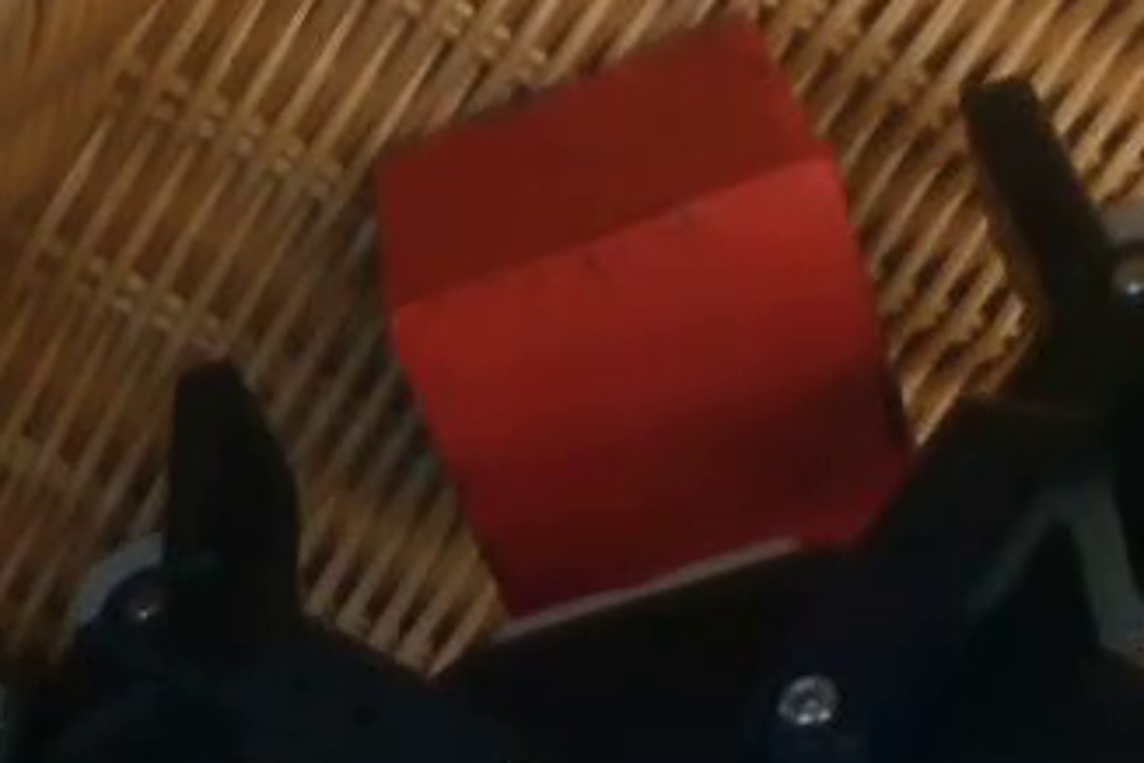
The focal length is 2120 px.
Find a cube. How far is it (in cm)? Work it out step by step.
Location: (638, 323)
Opposite edges: (411, 387), (861, 256)
Span in the image = √((861 − 411)² + (387 − 256)²) = 469 px
Physical span ≈ 4.9 cm
Distance from the camera = focal length × physical span / span in the image = 2120 × 4.9 / 469 = 22.1 cm
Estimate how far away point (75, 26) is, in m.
0.236
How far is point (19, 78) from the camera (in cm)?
22.8
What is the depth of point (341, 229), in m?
0.277
